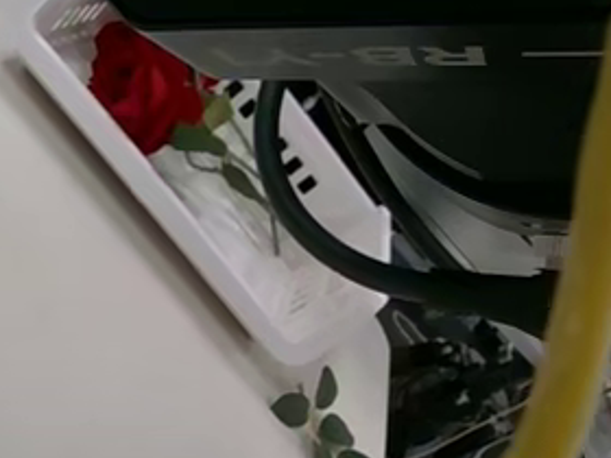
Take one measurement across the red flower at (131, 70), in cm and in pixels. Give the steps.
True size: about 10.7 cm
Edge pixels: (100, 32), (176, 123)
Size in pixels = sqrt((176 - 100)^2 + (123 - 32)^2) = 119 px
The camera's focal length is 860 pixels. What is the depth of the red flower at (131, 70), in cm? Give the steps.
Depth = focal length * true size / size in pixels = 860 * 10.7 / 119 = 77.3 cm
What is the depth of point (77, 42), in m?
0.78
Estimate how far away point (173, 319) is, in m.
0.65
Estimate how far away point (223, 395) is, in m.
0.65
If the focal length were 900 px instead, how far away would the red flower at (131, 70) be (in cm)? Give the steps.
Depth = focal length * true size / size in pixels = 900 * 10.7 / 119 = 80.9 cm
